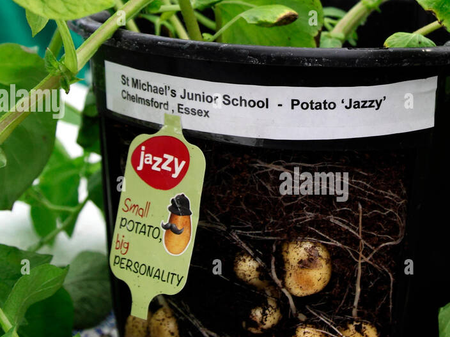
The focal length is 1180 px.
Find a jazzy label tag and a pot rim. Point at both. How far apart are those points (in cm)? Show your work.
Jazzy label tag: pixel (156, 214), depth ≈ 71.9 cm
Pot rim: pixel (303, 54), depth ≈ 66.2 cm
Gap across the image ≈ 12.8 cm
Depth gap = 71.9 − 66.2 = 5.7 cm
Straight-line distance = √(gap across the image² + depth gap²) = √(12.8² + 5.7²) = 14.0 cm
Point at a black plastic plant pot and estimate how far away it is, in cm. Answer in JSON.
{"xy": [309, 230], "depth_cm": 70.3}
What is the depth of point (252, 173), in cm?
69.4
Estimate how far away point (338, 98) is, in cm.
67.4
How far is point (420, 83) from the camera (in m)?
0.692
